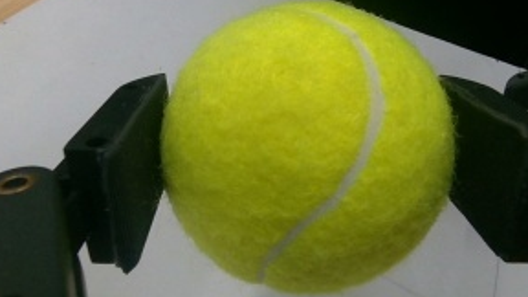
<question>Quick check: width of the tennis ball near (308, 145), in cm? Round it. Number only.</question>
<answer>7</answer>
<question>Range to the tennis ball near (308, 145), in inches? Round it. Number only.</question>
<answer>3</answer>
